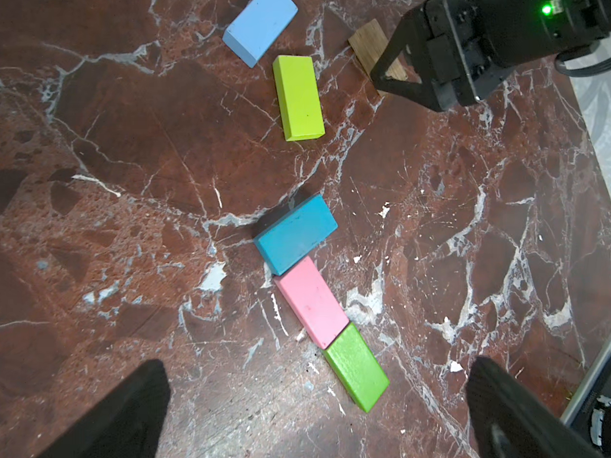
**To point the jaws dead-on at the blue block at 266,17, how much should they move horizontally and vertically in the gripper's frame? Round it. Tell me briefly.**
That's 2 inches to the left and 3 inches up.

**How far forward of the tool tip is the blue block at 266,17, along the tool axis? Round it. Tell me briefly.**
Still 9 inches.

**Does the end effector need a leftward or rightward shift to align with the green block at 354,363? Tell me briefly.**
Right, judging by the image.

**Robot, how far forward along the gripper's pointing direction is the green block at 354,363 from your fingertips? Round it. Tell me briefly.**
Around 4 inches forward.

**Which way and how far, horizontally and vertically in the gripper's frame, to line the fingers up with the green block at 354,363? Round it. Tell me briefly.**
Shift 1 inch to the right and 5 inches down.

